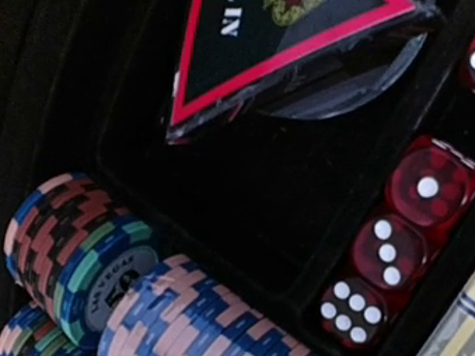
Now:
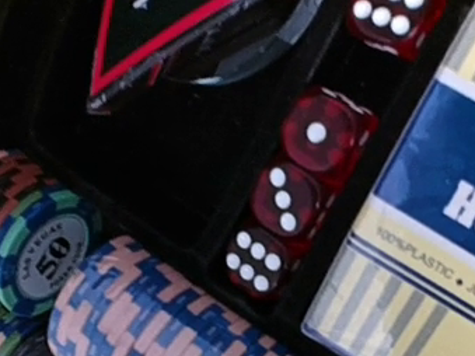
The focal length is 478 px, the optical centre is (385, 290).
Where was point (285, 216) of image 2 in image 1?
[388, 270]
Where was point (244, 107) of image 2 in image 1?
[337, 146]
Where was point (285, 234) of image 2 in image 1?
[386, 287]
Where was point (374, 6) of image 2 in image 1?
out of view
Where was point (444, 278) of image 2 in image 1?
out of view
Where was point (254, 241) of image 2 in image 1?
[353, 293]
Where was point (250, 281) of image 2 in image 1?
[345, 330]
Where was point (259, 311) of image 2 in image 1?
out of view
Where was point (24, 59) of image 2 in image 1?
[92, 79]
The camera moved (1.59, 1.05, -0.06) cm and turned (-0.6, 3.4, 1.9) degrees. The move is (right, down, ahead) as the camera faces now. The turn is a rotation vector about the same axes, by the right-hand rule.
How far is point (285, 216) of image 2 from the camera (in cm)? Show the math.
Match in image 1: (388, 270)
Lens distortion: small
With the camera's turn undone = (388, 270) rotated by (0.6, -3.4, -1.9) degrees = (359, 265)
Shift in x = 359 - 285 = 74 px
Pixels from centre = 359 - 385 = -26 px
Depth = (focal length * move right - pixels from centre * move ahead) / shift = (478 * 1.59 - (-26) * (-0.06)) / 74 = (760.02 - 1.56) / 74 = 758.46 / 74 = 10.2 cm
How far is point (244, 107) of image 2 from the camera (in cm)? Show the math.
Match in image 1: (337, 146)
Lens distortion: too large to triangulate
Depth: about 10.9 cm
